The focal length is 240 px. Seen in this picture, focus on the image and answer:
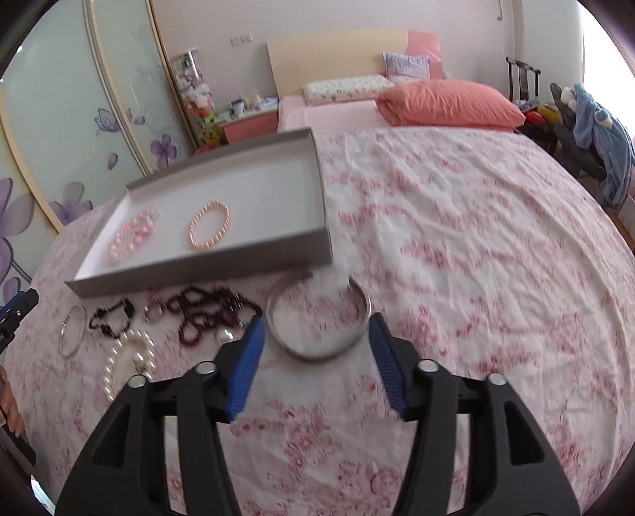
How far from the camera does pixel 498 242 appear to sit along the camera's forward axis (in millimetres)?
165

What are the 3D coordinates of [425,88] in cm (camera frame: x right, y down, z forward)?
(49.4, -77.4, 84.0)

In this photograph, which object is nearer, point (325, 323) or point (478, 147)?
point (325, 323)

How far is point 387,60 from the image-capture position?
56.23 inches

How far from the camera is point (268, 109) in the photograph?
1566 millimetres

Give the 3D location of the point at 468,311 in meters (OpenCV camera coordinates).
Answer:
(0.098, 0.035, 0.134)

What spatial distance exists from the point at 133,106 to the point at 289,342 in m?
1.815

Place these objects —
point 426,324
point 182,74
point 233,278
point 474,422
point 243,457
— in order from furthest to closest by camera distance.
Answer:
point 182,74 > point 233,278 > point 426,324 > point 243,457 > point 474,422

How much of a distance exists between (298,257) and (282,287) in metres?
0.024

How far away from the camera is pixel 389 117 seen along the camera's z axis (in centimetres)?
110.3

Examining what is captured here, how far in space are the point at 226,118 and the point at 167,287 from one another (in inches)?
75.34

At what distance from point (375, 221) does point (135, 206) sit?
0.364 m

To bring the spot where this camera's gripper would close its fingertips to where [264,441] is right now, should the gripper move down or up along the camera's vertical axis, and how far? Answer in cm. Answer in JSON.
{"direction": "down", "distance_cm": 6.4}

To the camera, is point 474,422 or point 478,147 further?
point 478,147

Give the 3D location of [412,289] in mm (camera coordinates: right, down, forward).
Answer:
(63, 21, 152)

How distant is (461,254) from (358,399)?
0.128 metres

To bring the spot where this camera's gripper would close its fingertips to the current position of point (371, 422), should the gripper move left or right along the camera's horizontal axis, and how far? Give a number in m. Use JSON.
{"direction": "right", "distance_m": 0.027}

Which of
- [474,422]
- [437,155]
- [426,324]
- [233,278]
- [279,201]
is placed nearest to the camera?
[474,422]

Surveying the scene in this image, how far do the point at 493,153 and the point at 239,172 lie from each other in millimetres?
360

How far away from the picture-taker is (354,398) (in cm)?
11.5

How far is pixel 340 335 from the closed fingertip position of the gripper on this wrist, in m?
0.021

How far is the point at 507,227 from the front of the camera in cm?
17.3

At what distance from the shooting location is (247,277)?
0.181m

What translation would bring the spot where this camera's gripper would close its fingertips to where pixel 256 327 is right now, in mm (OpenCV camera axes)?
(-28, -6, -25)

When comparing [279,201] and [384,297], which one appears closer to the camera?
[384,297]

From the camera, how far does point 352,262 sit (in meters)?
0.176

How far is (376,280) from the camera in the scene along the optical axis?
6.41 inches
